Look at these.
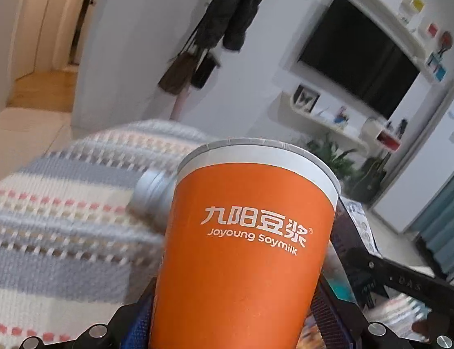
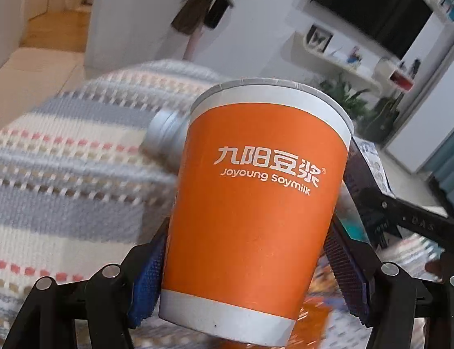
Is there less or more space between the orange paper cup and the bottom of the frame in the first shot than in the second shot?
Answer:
less
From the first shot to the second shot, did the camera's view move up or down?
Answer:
down
